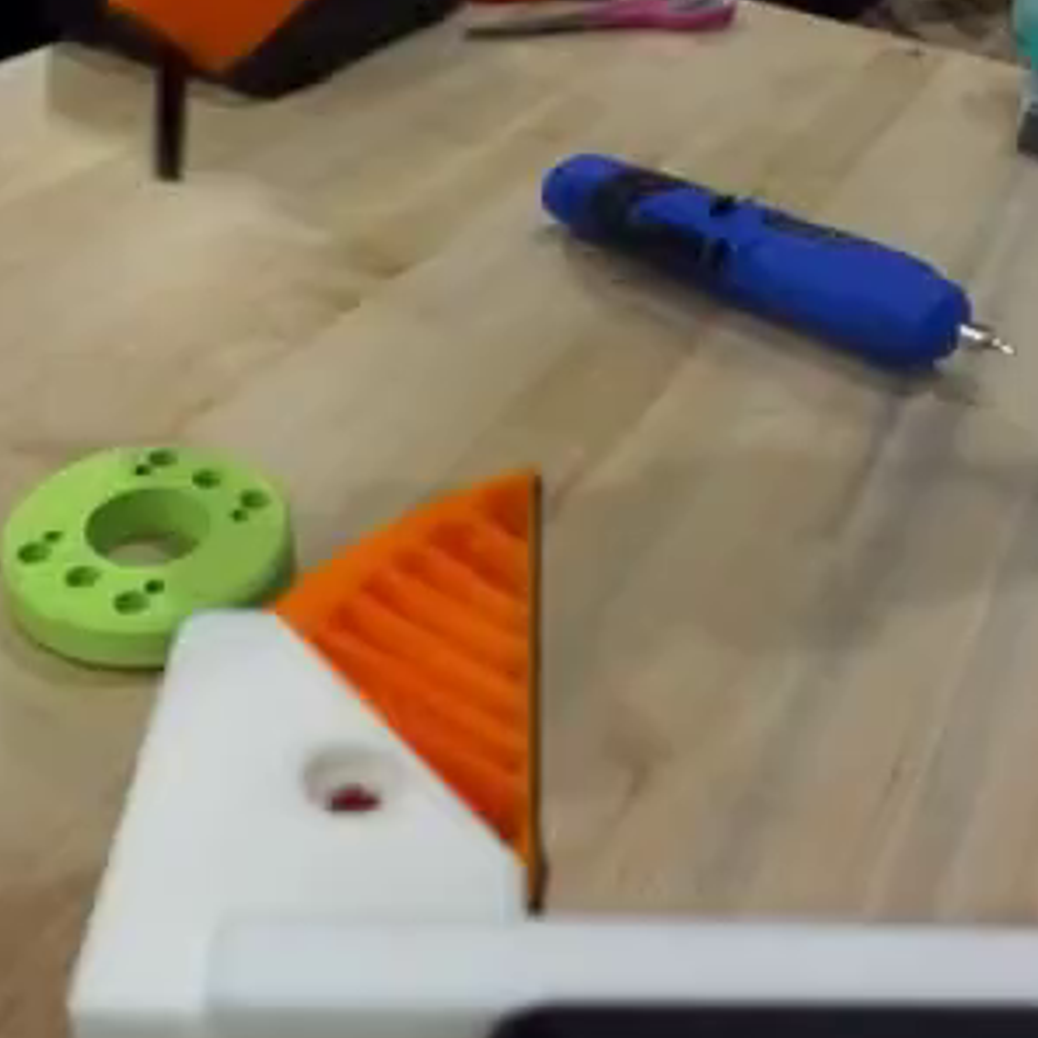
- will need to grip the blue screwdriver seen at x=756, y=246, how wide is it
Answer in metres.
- 0.046 m.
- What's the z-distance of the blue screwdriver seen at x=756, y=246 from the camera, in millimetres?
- 553 mm.
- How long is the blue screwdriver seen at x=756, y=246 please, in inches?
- 8.8 in.
